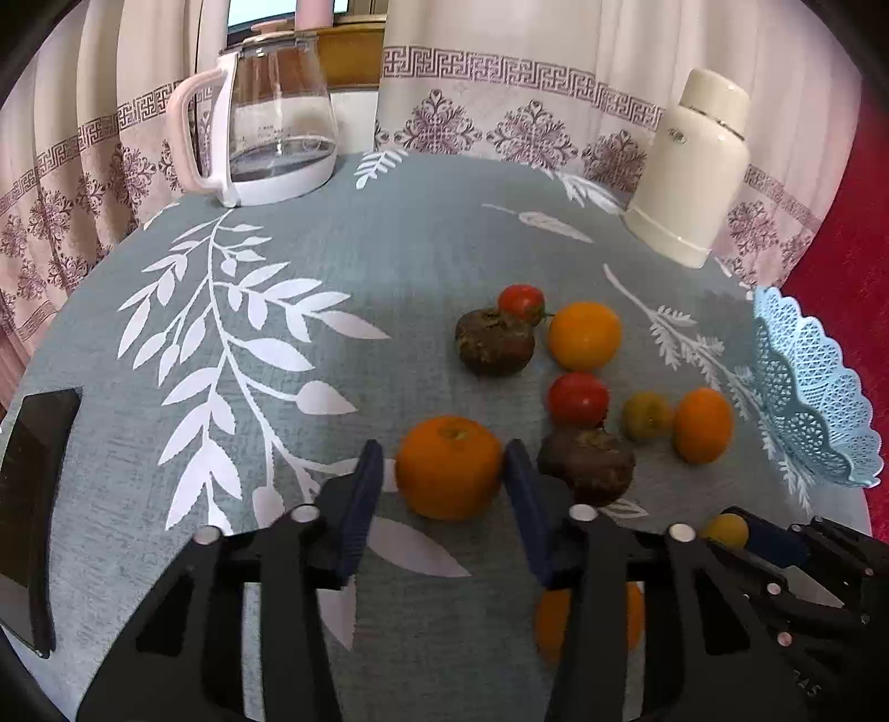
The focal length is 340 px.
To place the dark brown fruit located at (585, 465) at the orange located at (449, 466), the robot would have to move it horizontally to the left in the image.
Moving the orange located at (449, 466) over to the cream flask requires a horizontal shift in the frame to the right.
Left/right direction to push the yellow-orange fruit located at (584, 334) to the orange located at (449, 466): left.
